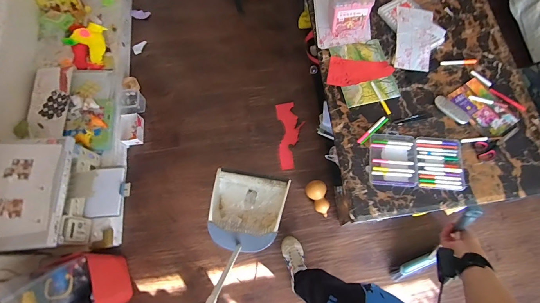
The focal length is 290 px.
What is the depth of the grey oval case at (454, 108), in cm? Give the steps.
Opposite edges: (435, 98), (468, 123)
True size ≈ 15.8 cm
Apparent size = √((468 − 435)² + (123 − 98)²) = 41 px
Distance = focal length × true size / apparent size = 290 × 15.8 / 41 = 111.8 cm
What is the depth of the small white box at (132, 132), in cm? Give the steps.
Opposite edges: (132, 113), (132, 146)
True size ≈ 16.6 cm
Apparent size = 146 − 113 = 33 px
Distance = focal length × true size / apparent size = 290 × 16.6 / 33 = 145.9 cm
